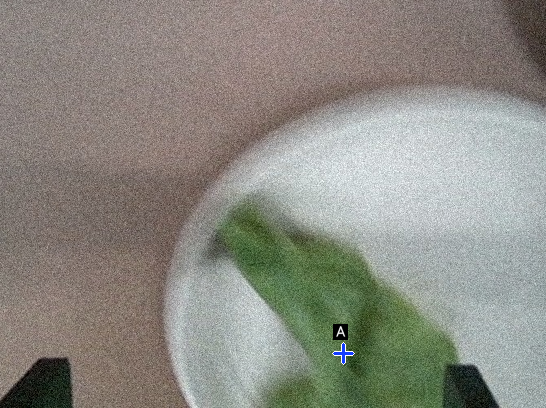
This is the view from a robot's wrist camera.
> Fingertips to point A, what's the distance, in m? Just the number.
0.092
